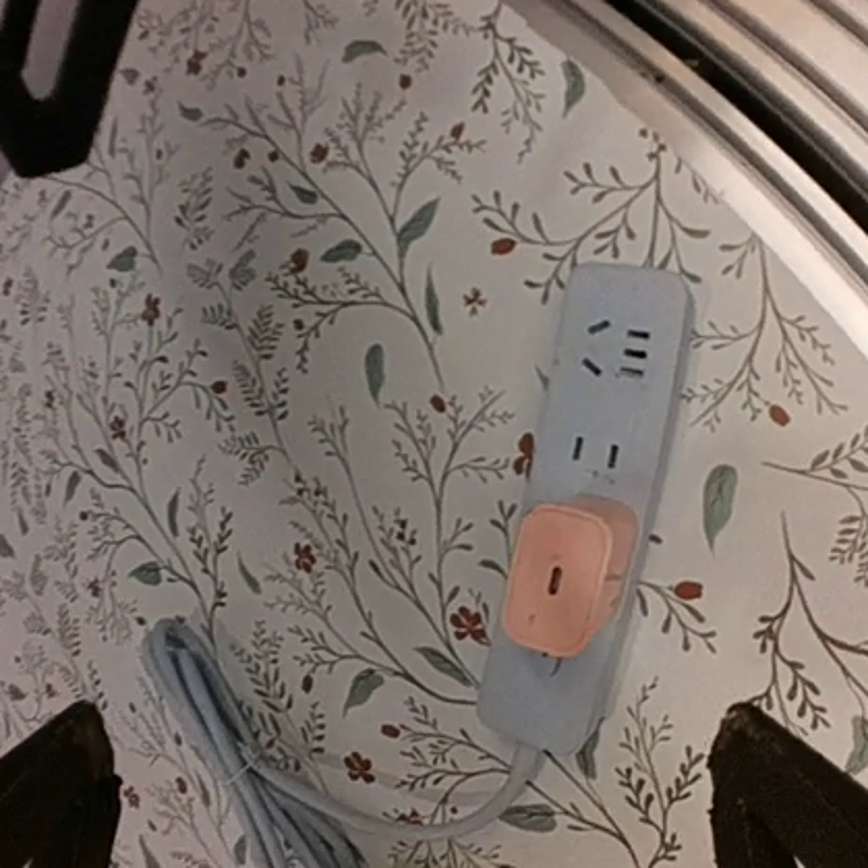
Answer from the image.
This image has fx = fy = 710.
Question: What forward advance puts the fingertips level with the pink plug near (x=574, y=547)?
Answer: Around 3.6 in forward.

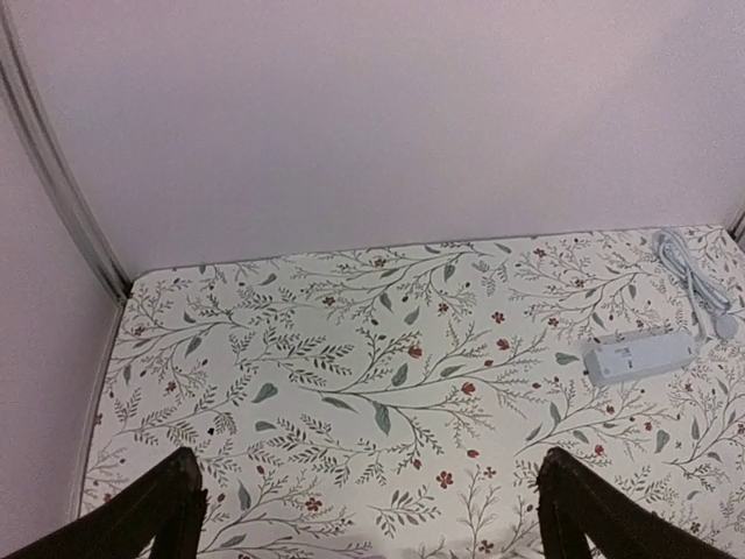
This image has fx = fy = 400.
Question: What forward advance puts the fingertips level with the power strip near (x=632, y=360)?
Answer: Around 9.9 in forward.

